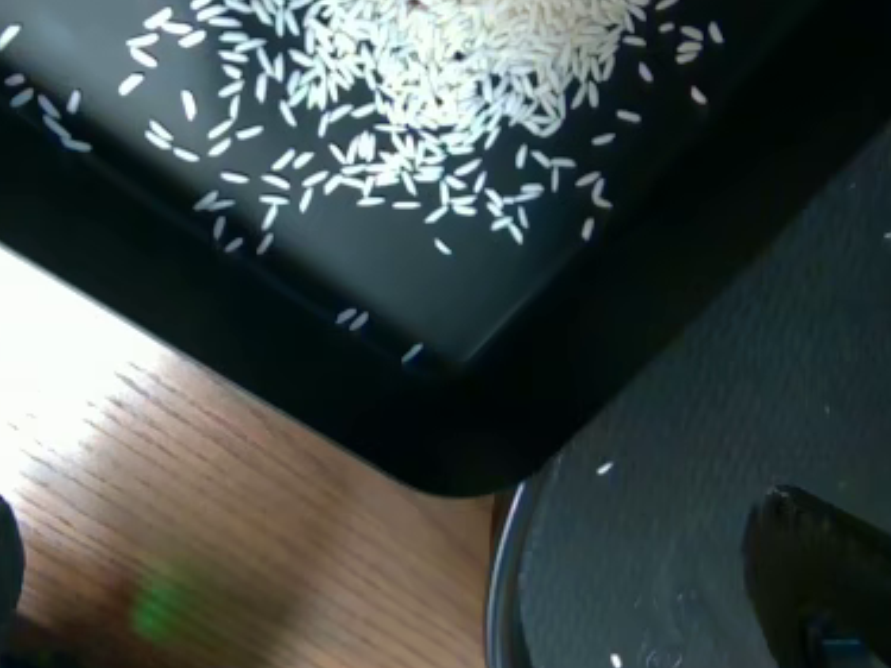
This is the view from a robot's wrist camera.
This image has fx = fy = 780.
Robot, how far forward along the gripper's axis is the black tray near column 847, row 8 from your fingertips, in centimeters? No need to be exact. Approx. 12 centimeters.
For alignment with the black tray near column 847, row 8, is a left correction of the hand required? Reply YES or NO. NO.
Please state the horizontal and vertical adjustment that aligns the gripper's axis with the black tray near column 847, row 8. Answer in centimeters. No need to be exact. Right: 11 centimeters and up: 4 centimeters.
